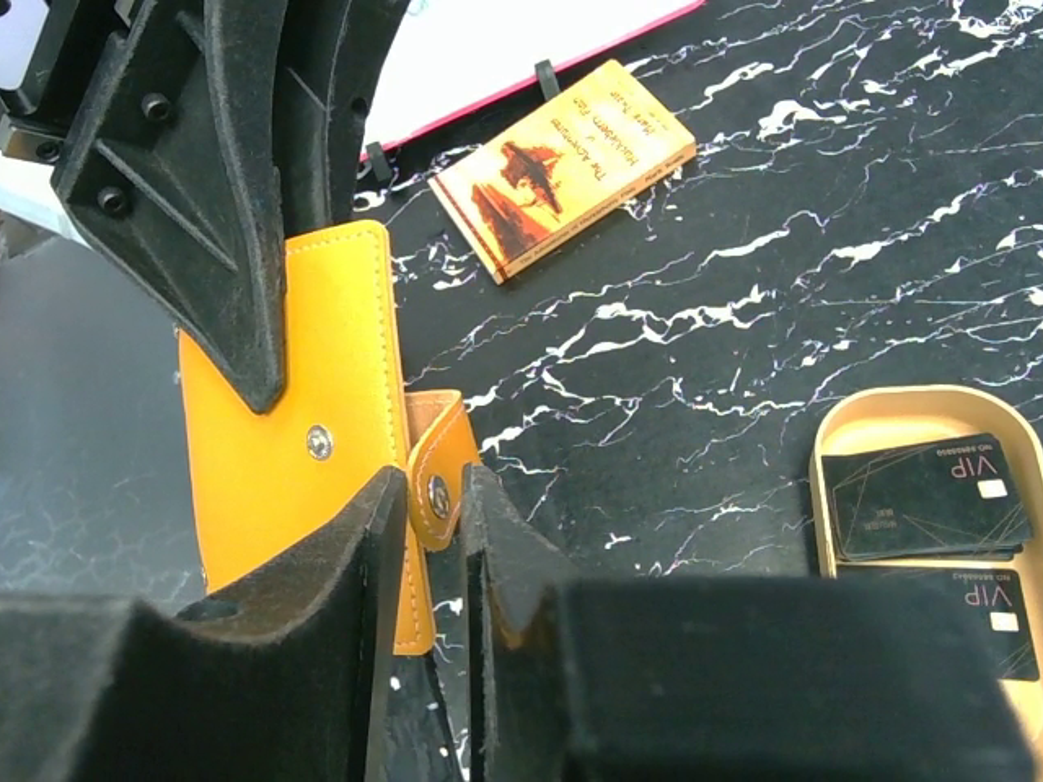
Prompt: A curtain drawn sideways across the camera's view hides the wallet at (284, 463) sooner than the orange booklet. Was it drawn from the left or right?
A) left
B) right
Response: A)

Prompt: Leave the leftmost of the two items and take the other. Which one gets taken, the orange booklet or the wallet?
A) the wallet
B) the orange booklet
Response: B)

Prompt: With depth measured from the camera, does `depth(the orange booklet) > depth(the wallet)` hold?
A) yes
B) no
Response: A)

